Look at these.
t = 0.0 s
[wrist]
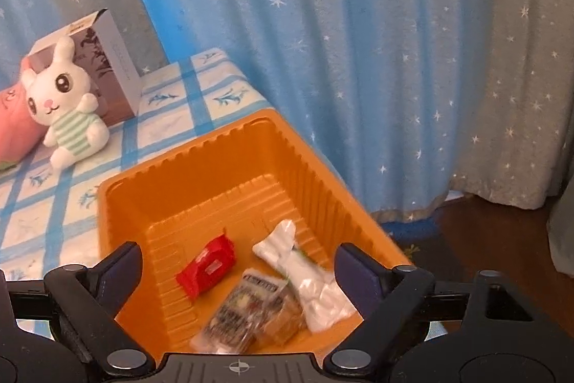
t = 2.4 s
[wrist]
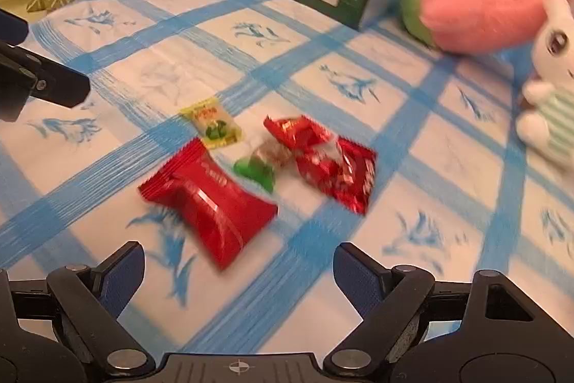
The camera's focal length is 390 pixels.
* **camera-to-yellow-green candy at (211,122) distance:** 0.27m
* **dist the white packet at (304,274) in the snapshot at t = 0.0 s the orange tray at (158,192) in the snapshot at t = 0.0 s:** 0.20m
